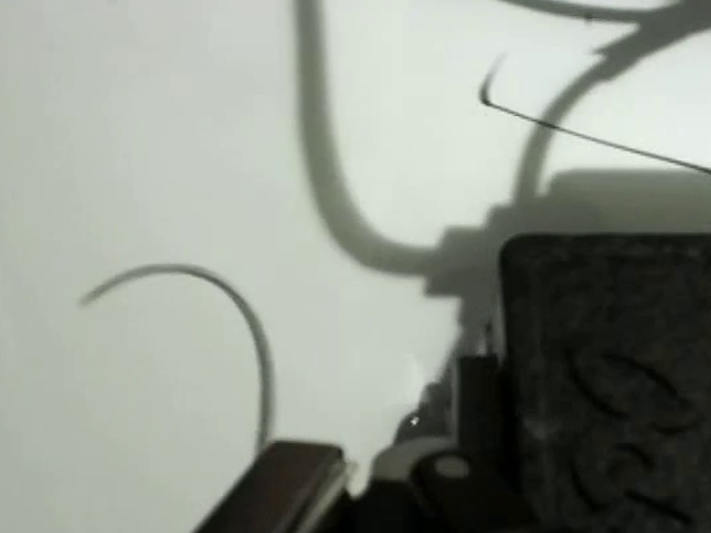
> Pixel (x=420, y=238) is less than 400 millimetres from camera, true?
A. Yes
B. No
A
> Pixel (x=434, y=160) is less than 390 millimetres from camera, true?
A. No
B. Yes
B
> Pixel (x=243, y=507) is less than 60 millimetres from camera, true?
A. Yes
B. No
B
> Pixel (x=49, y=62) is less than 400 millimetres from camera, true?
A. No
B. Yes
B
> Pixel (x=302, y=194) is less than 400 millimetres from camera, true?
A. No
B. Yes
B
